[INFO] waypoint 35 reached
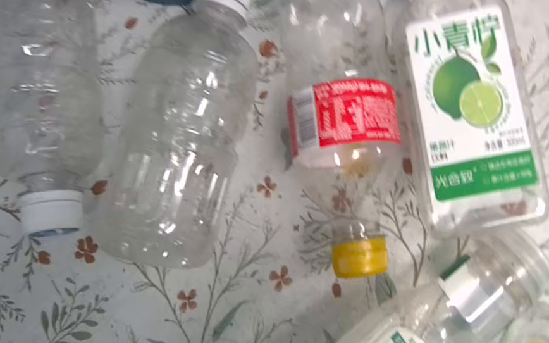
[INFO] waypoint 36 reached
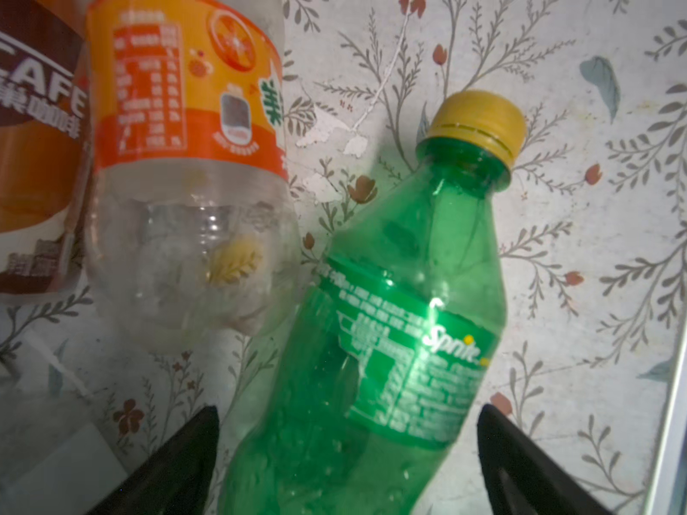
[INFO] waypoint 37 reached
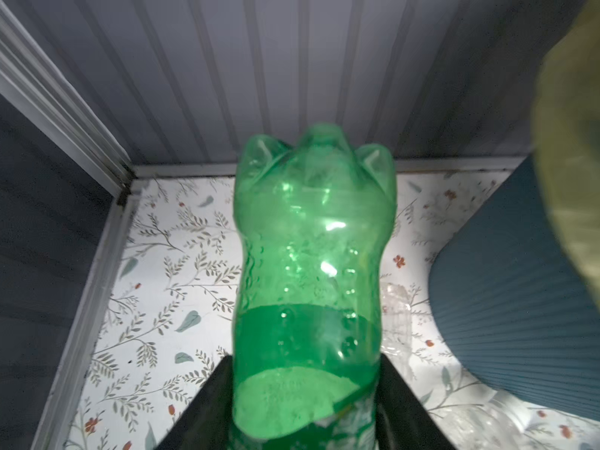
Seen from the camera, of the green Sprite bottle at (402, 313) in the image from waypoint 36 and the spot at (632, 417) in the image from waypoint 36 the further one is the spot at (632, 417) in the image from waypoint 36.
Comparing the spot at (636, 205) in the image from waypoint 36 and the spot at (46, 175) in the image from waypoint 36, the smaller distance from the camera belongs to the spot at (46, 175) in the image from waypoint 36.
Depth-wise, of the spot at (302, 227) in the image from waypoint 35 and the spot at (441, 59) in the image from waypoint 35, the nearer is the spot at (441, 59) in the image from waypoint 35.
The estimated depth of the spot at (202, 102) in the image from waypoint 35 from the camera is 241 millimetres.
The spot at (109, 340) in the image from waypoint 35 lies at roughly 304 millimetres from the camera.
